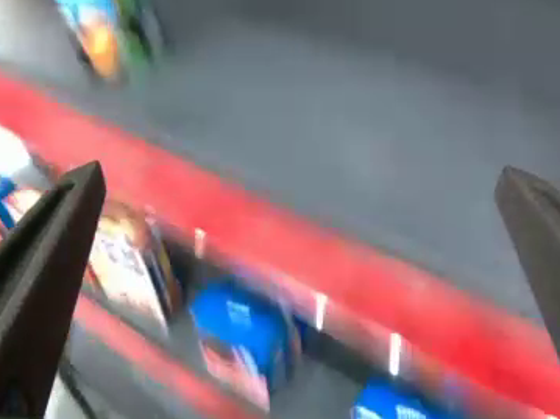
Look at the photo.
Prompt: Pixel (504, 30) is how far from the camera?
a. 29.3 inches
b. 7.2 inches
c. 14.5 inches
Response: c

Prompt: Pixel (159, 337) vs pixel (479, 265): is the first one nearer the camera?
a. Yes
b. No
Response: b

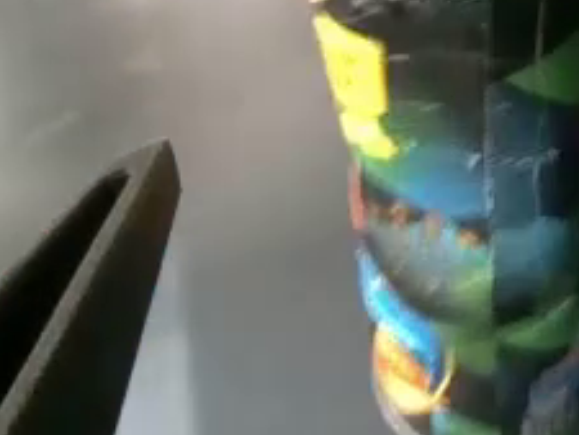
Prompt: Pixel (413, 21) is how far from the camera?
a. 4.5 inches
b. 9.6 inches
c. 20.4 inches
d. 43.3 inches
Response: a

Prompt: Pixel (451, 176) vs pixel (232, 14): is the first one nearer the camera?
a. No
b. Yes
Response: b

